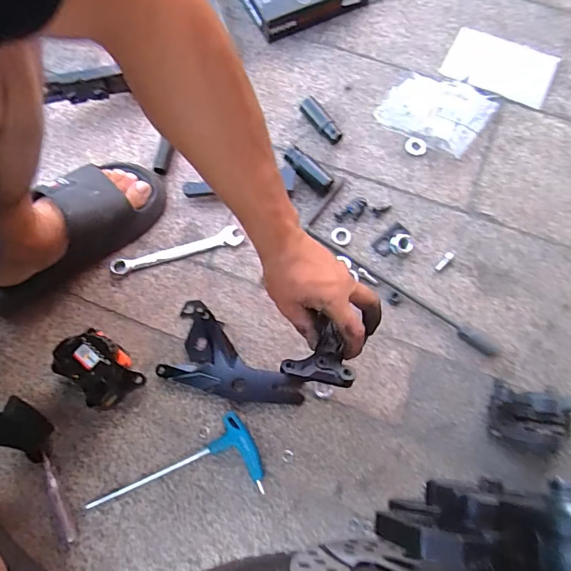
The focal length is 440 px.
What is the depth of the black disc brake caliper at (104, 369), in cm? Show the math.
Opposite edges: (62, 340), (121, 400)
Physical span across the line of sight ~ 9.7 cm
Span in pixels = sqrt((121 - 62)**2 + (400 - 340)**2) = 84 px
Distance from the camera = focal length * physical span / span in pixels = 440 * 9.7 / 84 = 50.8 cm
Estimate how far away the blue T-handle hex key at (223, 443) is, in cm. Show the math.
Opposite edges: (84, 506), (264, 490)
Physical span across the line of sight ~ 20.2 cm
Span in pixels = sqrt((264 - 84)**2 + (506 - 490)**2) = 181 px
Distance from the camera = focal length * physical span / span in pixels = 440 * 20.2 / 181 = 49.1 cm
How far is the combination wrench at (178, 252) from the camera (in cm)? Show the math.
Opposite edges: (109, 267), (244, 233)
Physical span across the line of sight ~ 18.4 cm
Span in pixels = sqrt((244 - 109)**2 + (267 - 233)**2) = 139 px
Distance from the camera = focal length * physical span / span in pixels = 440 * 18.4 / 139 = 58.2 cm
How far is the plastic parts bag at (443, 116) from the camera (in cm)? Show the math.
Opposite edges: (390, 89), (481, 131)
Physical span across the line of sight ~ 14.5 cm
Span in pixels = sqrt((481 - 390)**2 + (131 - 89)**2) = 100 px
Distance from the camera = focal length * physical span / span in pixels = 440 * 14.5 / 100 = 63.8 cm
